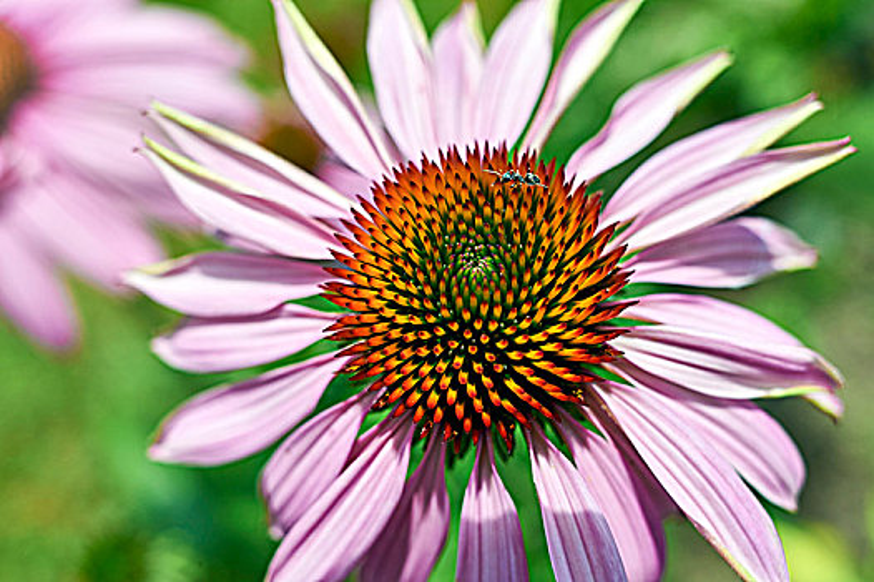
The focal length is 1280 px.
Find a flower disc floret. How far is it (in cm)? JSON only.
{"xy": [476, 293], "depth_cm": 14.2}
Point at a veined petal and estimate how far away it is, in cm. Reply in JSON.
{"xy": [730, 192], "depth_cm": 14.0}
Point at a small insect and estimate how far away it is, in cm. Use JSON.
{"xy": [517, 178], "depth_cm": 14.5}
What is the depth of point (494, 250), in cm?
14.5
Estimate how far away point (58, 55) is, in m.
0.190
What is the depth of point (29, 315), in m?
0.178
